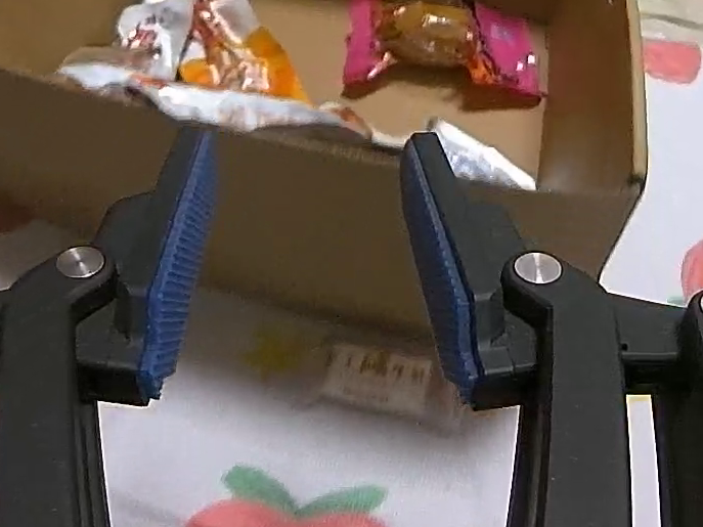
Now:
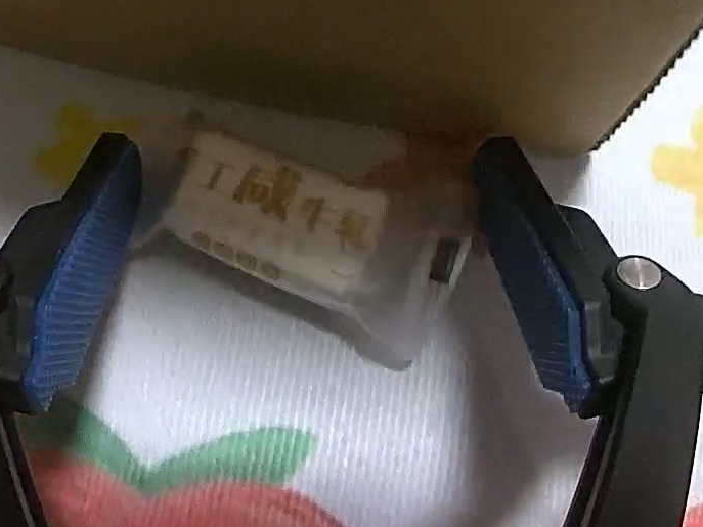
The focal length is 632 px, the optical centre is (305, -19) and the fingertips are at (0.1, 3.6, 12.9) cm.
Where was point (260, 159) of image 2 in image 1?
[370, 351]
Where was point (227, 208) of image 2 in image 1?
[357, 375]
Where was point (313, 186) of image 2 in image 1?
[396, 359]
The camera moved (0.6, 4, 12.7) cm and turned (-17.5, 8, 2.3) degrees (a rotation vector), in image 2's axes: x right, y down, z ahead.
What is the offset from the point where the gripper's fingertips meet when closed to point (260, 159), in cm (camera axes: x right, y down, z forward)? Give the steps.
In image 1: (370, 351)
Lens distortion: too large to triangulate
Estimated depth ≈ 11.4 cm
Right of the camera = (x - centre x) * depth / focal length = (260 - 305) * 11.4 / 632 = -0.8 cm
Down from the camera = (y - centre y) * depth / focal length = (159 - (-19)) * 11.4 / 632 = 3.2 cm
Offset = (right, down, depth) - fingertips = (-0.8, 3.2, 11.4) - (0.1, 3.6, 12.9) = (-0.9, -0.4, -1.5) cm
Is that point where the fingertips would close? yes
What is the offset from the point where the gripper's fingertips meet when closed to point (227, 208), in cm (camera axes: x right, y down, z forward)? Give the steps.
In image 1: (357, 375)
Lens distortion: too large to triangulate
Estimated depth ≈ 11.0 cm
Right of the camera ≈ -1.4 cm
Down from the camera ≈ 4.2 cm
Offset = (right, down, depth) - fingertips = (-1.4, 4.2, 11.0) - (0.1, 3.6, 12.9) = (-1.5, 0.6, -1.9) cm
Is that point where the fingertips would close? yes
